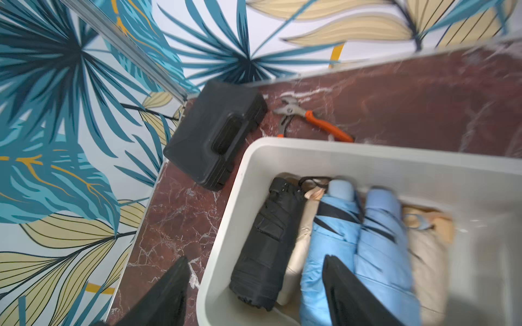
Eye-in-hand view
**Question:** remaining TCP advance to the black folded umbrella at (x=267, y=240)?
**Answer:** 10.6 cm forward.

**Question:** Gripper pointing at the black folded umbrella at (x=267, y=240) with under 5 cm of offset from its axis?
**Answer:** No

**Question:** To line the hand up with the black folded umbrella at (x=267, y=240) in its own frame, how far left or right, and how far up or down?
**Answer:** 1.3 cm right, then 10.3 cm down.

